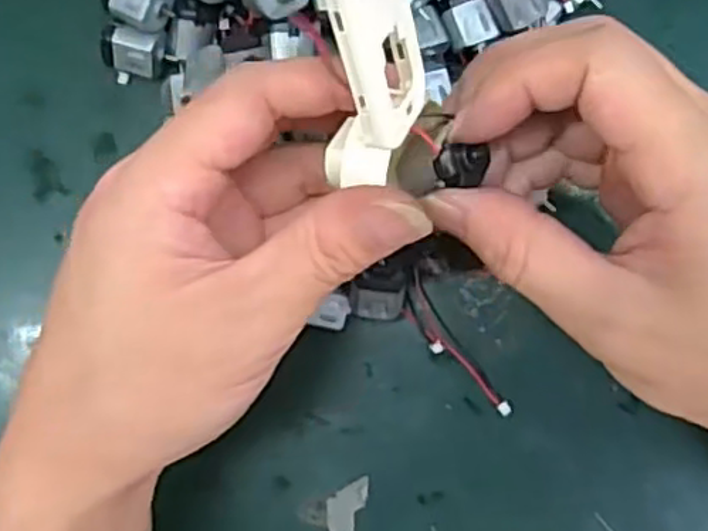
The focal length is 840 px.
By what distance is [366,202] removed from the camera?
0.21m

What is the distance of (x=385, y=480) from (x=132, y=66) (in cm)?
18.6

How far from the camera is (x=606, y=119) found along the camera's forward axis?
193 mm

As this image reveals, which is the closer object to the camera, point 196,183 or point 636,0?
point 196,183

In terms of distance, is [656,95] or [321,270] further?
[321,270]

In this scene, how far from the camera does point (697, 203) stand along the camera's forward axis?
19.0cm

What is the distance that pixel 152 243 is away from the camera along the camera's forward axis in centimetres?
22.0

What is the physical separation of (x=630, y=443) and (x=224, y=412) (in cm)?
16.9

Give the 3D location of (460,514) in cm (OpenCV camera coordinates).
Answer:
(4.1, 9.3, 32.5)

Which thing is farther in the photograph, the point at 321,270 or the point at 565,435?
the point at 565,435

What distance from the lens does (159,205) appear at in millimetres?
220

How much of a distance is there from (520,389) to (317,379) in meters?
0.08

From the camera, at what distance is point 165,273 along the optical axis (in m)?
0.22

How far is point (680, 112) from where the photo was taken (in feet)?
0.62

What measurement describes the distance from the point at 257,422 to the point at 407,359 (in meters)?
0.06

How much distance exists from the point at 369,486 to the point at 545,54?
0.636ft

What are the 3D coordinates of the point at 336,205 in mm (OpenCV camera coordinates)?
(-4, -16, 215)

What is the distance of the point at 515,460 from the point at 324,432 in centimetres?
7.4

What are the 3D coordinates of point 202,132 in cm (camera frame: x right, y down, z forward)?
(-3.9, -3.5, 22.2)

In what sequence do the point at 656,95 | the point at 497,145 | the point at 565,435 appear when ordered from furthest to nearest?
the point at 565,435 > the point at 497,145 > the point at 656,95

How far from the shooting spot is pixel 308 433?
332mm

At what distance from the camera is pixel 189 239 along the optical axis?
0.734 ft

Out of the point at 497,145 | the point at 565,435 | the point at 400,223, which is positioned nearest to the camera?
the point at 400,223
